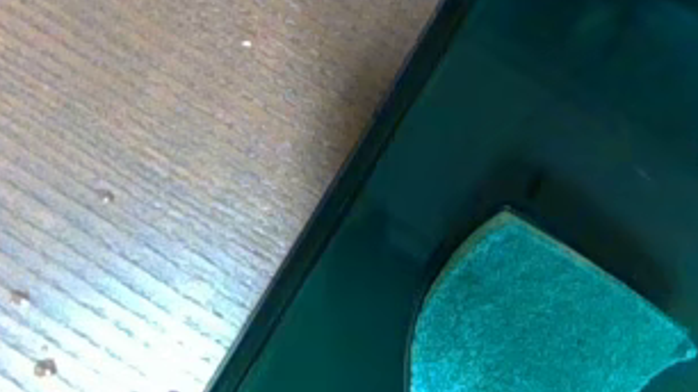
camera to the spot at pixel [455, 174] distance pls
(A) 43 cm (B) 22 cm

(B)

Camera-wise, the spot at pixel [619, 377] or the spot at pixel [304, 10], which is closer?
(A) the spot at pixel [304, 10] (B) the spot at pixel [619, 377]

(B)

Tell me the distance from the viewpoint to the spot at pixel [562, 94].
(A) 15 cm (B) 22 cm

(B)

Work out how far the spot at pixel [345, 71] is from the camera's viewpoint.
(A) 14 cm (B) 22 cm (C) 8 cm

(B)

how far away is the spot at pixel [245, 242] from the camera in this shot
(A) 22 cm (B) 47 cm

(A)

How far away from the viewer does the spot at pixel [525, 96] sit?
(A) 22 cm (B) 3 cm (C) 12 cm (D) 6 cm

(A)

